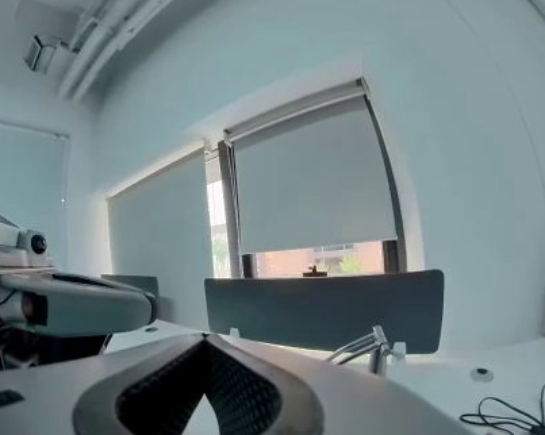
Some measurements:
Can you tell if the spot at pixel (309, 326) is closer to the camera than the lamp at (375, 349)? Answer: no
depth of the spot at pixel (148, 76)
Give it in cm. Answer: 121.2 cm
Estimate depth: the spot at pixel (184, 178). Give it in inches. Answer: 45.3 in
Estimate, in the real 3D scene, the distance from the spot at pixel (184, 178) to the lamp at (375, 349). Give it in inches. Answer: 47.3 in
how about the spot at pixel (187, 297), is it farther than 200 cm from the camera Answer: no
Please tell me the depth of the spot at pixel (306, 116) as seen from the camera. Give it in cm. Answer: 97.0 cm
